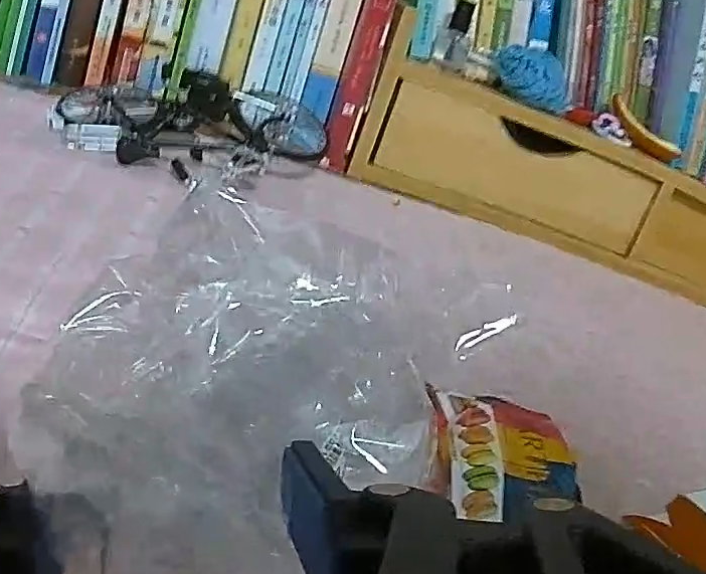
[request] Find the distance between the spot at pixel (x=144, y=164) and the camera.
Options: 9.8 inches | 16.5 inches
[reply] 16.5 inches
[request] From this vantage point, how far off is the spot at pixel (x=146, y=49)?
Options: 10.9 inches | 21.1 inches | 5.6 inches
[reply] 21.1 inches
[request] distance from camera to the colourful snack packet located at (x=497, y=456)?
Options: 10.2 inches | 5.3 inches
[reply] 10.2 inches
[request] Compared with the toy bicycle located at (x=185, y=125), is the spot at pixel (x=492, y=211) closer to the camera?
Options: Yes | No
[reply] No
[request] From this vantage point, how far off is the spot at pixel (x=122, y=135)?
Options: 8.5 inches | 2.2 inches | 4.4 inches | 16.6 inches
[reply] 16.6 inches
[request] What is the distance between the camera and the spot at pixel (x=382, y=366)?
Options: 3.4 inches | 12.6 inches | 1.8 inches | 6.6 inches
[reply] 6.6 inches
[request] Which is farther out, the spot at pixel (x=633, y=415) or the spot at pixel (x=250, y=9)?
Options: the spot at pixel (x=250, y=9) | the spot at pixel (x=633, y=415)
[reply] the spot at pixel (x=250, y=9)
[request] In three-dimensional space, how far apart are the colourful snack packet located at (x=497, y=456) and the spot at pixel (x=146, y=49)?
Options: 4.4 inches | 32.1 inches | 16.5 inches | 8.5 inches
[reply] 16.5 inches
